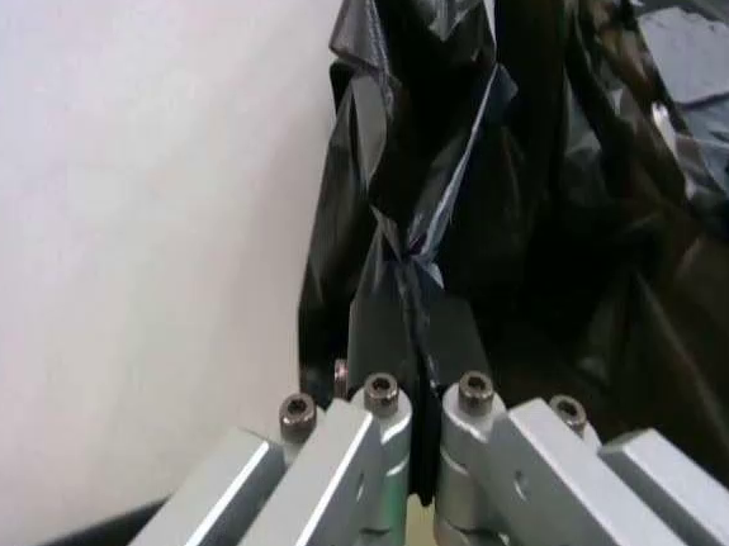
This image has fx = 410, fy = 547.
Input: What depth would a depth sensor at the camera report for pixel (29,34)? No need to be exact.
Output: 301 mm
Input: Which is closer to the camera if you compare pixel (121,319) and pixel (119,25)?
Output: pixel (119,25)
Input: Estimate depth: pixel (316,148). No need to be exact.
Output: 421 mm
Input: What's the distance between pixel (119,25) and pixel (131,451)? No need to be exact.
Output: 371 mm
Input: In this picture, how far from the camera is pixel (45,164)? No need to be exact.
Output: 338 mm
